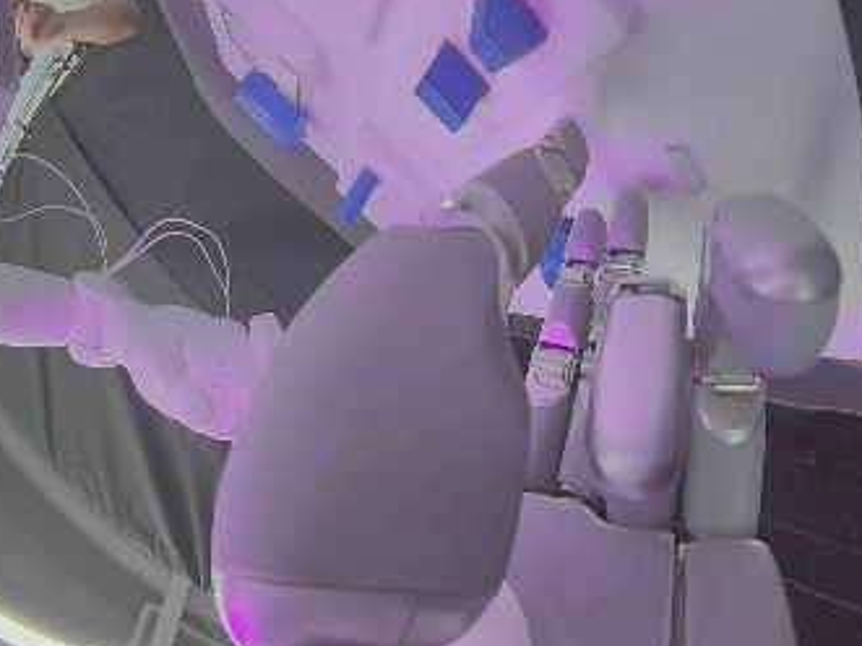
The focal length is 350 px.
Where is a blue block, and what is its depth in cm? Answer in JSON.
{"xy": [506, 29], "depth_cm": 9.5}
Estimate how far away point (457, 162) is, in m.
0.200
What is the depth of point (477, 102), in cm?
14.4
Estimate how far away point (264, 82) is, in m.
0.254
